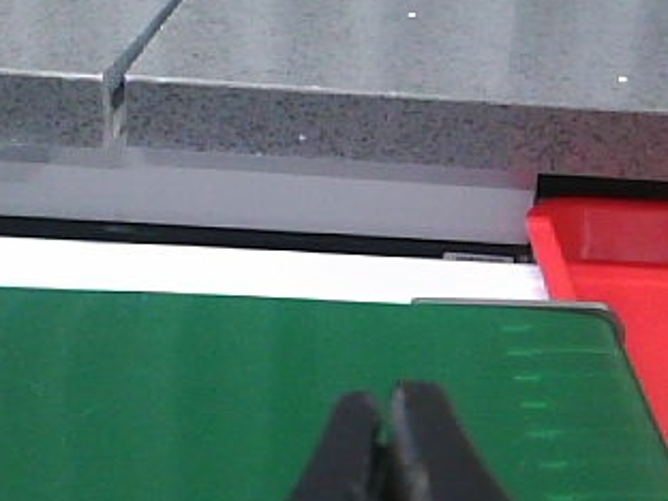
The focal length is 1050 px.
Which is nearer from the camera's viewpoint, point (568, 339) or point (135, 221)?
point (568, 339)

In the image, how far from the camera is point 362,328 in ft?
1.23

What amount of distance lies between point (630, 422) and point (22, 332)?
20.2 cm

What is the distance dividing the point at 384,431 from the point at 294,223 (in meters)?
0.47

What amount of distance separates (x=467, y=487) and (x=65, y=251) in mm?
498

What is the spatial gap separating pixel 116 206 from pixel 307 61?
0.13 m

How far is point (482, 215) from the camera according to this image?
1.857 ft

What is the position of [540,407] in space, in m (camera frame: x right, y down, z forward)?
(0.066, 0.050, 0.336)

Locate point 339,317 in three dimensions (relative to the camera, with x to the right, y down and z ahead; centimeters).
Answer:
(0.2, 2.4, 38.0)

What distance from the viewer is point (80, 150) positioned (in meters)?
0.56

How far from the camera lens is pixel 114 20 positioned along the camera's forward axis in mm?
619

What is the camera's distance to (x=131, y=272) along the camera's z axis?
550mm

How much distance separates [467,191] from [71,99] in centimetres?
20.8

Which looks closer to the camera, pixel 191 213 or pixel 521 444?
pixel 521 444

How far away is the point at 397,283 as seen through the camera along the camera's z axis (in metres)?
0.55

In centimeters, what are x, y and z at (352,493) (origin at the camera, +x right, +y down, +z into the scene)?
(0.2, 2.0, 9.0)

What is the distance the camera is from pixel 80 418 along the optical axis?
32.4 centimetres

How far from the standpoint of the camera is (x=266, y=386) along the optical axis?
0.34 meters

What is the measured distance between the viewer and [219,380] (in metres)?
0.34

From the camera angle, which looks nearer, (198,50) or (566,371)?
(566,371)

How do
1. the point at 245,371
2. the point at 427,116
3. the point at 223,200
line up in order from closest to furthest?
the point at 245,371, the point at 427,116, the point at 223,200

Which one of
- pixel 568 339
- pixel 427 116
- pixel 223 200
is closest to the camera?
pixel 568 339

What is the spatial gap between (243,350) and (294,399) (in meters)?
0.03
